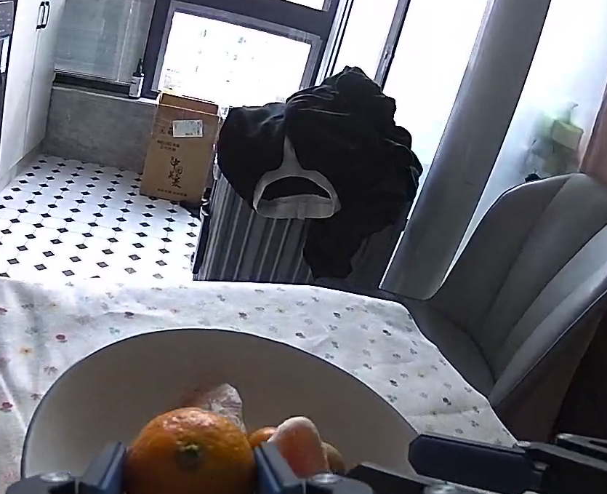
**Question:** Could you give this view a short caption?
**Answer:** Citrus fruit in a bowl on a table

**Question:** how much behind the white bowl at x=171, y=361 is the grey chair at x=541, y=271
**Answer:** 75.9 cm

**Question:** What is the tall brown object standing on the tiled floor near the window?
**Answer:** A cardboard box

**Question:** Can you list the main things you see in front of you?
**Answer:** I see an orange citrus fruit and peeled pieces in a white bowl, a flowered tablecloth, a grey chair, black clothing, a ridged grey case, a cardboard box and windows.

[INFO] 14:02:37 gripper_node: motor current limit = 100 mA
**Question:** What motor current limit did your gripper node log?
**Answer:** 100 mA

